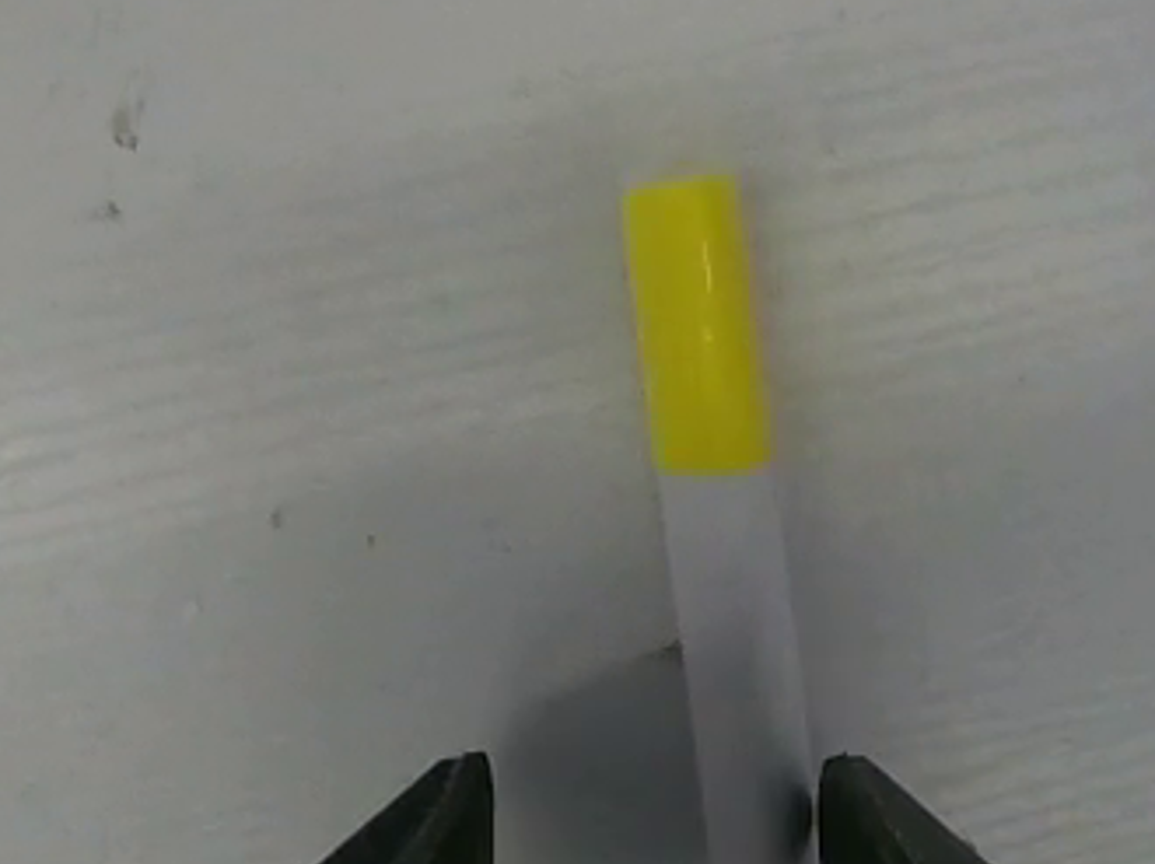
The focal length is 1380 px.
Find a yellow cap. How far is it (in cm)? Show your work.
Position in the image: (680, 225)
Edge pixels: (676, 178), (715, 469)
Size in pixels = √((715 - 676)² + (469 - 178)²) = 294 px
Real size ≈ 3.0 cm
Depth = focal length × real size / size in pixels = 1380 × 3.0 / 294 = 14.1 cm
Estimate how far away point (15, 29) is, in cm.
14.4
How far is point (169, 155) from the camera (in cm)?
14.6
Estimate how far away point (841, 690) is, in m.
0.158
